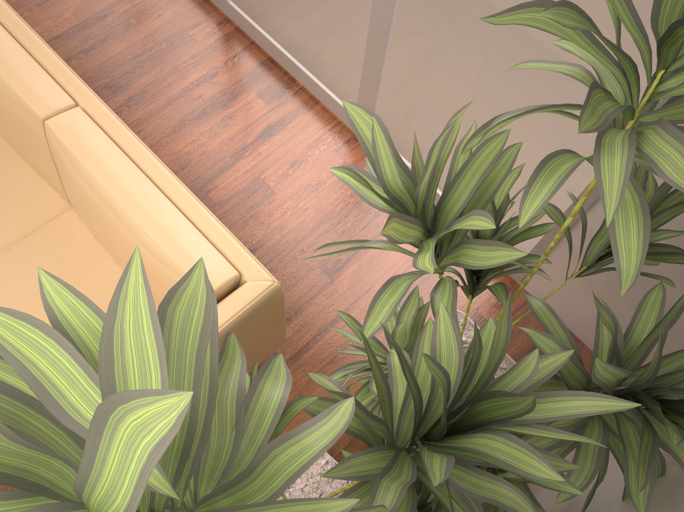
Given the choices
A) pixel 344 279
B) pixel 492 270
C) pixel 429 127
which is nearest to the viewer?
pixel 492 270

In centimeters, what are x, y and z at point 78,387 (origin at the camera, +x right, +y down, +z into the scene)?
(-29, 14, 64)

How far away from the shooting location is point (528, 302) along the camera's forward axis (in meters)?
1.47

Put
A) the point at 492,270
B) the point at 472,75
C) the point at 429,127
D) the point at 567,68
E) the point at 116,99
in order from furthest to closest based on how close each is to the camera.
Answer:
the point at 116,99, the point at 429,127, the point at 472,75, the point at 492,270, the point at 567,68

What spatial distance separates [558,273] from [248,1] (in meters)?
1.91

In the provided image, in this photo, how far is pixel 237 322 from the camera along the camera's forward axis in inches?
68.5

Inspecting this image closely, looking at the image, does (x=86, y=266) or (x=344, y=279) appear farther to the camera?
(x=344, y=279)

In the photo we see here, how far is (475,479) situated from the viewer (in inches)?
48.8

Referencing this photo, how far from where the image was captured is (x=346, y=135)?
9.80 feet

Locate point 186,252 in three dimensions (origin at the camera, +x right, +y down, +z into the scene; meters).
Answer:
(-0.46, -0.01, 1.75)

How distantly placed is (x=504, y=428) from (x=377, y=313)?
0.37 metres

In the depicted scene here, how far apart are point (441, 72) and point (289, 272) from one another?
1.03m

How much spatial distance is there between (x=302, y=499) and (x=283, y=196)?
2348 millimetres

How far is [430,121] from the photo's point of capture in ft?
8.13

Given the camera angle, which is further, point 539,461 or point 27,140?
point 27,140

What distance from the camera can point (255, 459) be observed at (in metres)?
0.79

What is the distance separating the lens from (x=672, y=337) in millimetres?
2180

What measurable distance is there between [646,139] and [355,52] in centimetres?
173

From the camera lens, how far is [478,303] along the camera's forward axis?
8.75ft

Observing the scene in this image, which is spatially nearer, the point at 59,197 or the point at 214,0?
the point at 59,197

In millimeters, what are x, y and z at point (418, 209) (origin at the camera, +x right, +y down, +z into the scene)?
(167, -100, 1325)

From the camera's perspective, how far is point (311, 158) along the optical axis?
9.56 feet

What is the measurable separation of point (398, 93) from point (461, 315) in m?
0.94
